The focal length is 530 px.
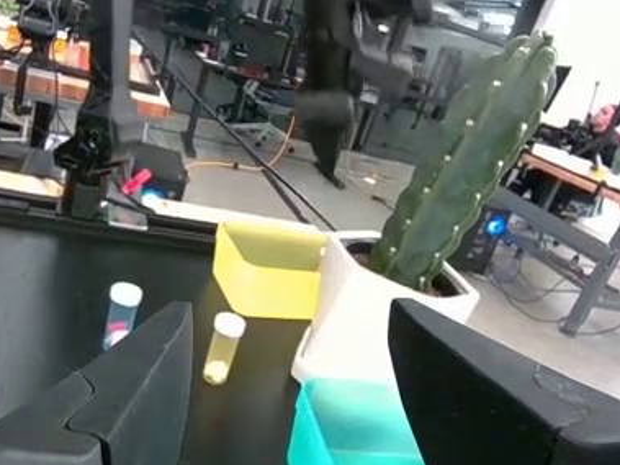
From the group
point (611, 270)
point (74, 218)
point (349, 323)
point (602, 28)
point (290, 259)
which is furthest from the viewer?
point (602, 28)

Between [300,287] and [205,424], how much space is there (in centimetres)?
21.7

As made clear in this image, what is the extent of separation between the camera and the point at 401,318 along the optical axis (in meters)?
0.102

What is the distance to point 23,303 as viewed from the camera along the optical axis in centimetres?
47.3

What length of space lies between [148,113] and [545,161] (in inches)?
99.89

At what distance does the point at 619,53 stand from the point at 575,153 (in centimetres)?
137.1

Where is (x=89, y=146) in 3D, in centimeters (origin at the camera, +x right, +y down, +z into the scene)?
(-26.4, -10.3, 61.2)

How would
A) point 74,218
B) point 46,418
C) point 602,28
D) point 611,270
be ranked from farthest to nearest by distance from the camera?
point 602,28, point 611,270, point 74,218, point 46,418

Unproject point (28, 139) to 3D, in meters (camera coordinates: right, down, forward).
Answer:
(-1.151, -0.379, 2.066)

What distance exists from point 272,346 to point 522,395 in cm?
49.3

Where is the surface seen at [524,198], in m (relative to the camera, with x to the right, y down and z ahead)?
(1.378, -0.217, 3.632)

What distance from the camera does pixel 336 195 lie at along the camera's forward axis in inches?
162.06

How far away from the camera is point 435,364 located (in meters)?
0.088

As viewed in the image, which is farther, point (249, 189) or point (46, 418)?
point (249, 189)

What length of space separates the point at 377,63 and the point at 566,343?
2.808 meters

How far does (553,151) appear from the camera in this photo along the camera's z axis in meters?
3.525

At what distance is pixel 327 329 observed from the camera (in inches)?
18.97

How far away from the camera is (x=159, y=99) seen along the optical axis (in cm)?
161.4

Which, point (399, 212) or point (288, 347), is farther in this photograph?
point (288, 347)

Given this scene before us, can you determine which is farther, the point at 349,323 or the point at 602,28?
the point at 602,28

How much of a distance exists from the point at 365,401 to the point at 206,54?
13.298 ft

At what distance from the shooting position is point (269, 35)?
153.83 inches

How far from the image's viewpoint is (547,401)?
0.223 feet
